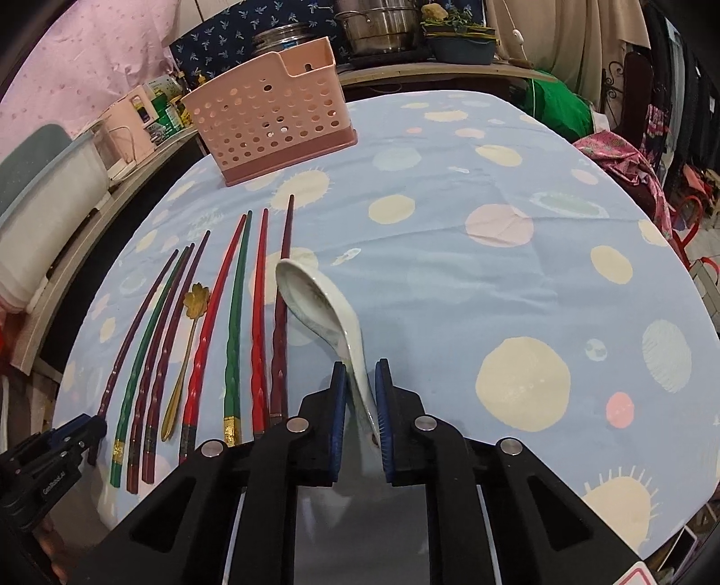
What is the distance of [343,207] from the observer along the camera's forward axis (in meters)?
0.217

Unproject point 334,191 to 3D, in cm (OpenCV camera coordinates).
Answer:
(-2.4, -9.9, 23.5)

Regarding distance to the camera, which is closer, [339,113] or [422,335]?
[422,335]

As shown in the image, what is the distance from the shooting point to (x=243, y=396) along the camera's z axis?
0.137 meters

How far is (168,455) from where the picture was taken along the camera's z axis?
0.121m

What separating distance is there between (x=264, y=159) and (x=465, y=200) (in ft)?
0.813

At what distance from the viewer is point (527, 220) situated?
16.4cm

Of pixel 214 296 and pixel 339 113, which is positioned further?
pixel 339 113

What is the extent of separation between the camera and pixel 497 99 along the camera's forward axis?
368 millimetres

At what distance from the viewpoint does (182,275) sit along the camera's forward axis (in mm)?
224

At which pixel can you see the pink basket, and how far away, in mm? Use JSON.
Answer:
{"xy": [270, 121], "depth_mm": 259}

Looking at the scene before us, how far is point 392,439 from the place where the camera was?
73 mm

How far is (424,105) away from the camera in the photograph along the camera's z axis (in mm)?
364

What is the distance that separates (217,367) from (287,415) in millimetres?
61

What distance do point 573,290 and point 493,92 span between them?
2.936ft

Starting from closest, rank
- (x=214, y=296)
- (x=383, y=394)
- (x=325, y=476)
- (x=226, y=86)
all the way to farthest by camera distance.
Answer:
(x=325, y=476)
(x=383, y=394)
(x=214, y=296)
(x=226, y=86)

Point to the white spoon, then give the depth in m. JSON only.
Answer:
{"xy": [315, 301], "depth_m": 0.145}

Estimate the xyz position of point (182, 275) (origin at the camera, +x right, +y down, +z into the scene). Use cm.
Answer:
(-16.8, -2.5, 22.3)

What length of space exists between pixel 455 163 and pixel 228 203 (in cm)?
25.0
